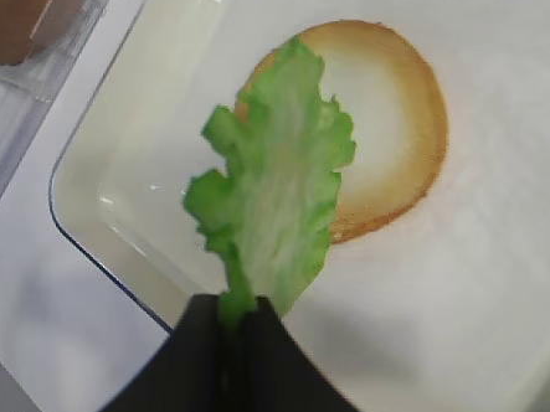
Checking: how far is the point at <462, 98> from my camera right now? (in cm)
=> Roughly 25.2 centimetres.
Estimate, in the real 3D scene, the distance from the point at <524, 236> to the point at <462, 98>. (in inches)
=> Around 2.4 inches.
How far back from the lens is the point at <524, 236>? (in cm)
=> It's about 23.5 centimetres away.
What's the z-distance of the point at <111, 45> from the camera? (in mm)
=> Maybe 346 millimetres.
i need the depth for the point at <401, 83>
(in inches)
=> It's 9.7 inches away.
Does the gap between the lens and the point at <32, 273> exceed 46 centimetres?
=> no
